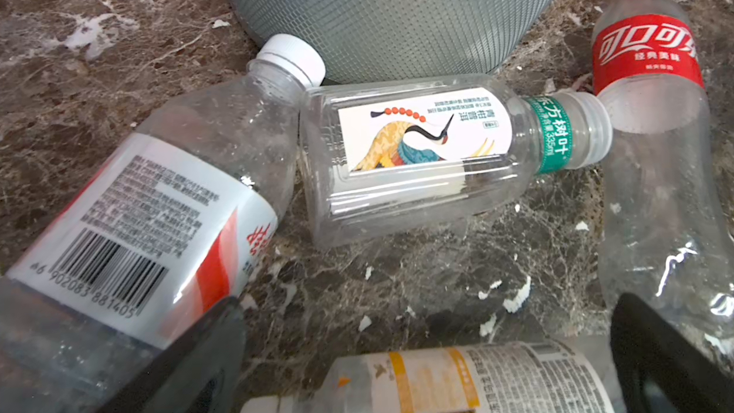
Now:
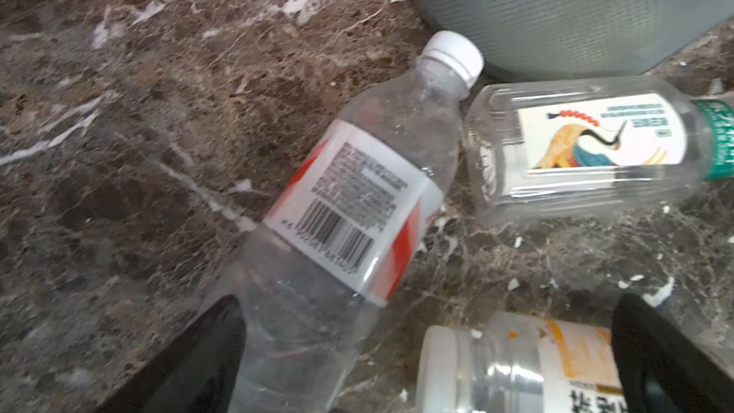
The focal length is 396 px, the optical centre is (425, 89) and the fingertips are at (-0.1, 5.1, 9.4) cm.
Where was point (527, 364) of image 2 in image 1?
out of view
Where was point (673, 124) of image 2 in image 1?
[499, 115]
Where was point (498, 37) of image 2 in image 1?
[335, 47]
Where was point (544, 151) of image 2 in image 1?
[365, 150]
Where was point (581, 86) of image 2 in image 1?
[411, 84]
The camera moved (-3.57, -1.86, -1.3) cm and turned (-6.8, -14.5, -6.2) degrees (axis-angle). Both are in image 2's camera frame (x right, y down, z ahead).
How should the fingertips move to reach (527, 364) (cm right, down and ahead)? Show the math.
Same point in image 1: out of view, so can't triangulate
Depth by eye ≈ 14.8 cm
Right of the camera ≈ 3.9 cm
Down from the camera ≈ 9.6 cm
Offset = (right, down, depth) - fingertips = (3.9, 9.6, 14.8) - (-0.1, 5.1, 9.4) = (4.0, 4.5, 5.4) cm
Would closing now pinch that exact spot? no
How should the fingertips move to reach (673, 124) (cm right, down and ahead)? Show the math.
Same point in image 1: (499, 115)
Lens distortion: small
With the camera's turn undone = (499, 115) rotated by (6.8, 14.5, 6.2) degrees = (609, 82)
Shift in x = 609 - 673 = -64 px
Pixels from centre = 609 - 425 = 184 px
Depth = (focal length * move right - pixels from centre * move ahead) / shift = (396 * (-3.57) - 184 * (-1.3)) / (-64) = (-1413.72 - (-239.2)) / (-64) = -1174.52 / (-64) = 18.4 cm
Right of the camera = (x - centre x) * depth / focal length = (673 - 425) * 18.4 / 396 = 11.5 cm
Down from the camera = (y - centre y) * depth / focal length = (124 - 89) * 18.4 / 396 = 1.6 cm
Offset = (right, down, depth) - fingertips = (11.5, 1.6, 18.4) - (-0.1, 5.1, 9.4) = (11.6, -3.5, 9.0) cm
Would closing now pinch that exact spot? no
